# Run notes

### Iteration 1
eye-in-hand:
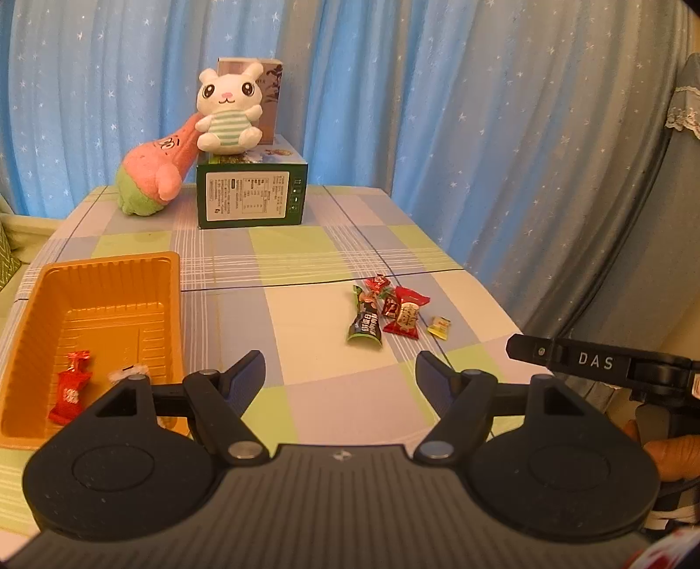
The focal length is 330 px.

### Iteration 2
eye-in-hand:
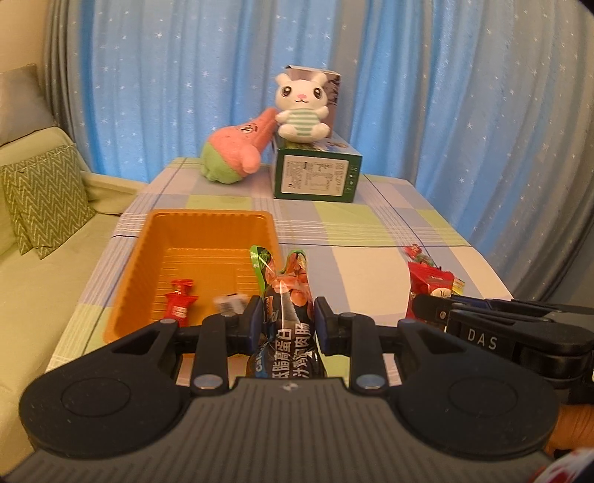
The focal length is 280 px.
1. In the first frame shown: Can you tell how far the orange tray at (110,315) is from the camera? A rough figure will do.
36 cm
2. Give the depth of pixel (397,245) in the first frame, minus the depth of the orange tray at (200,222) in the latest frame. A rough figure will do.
19 cm
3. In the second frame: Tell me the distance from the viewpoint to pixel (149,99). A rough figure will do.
97 cm
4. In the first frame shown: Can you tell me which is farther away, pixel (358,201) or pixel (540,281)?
pixel (540,281)
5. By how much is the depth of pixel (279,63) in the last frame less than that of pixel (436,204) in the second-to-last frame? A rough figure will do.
18 cm
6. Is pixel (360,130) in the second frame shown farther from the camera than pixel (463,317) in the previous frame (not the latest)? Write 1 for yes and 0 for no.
1
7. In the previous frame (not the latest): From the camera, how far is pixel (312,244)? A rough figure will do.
60 cm
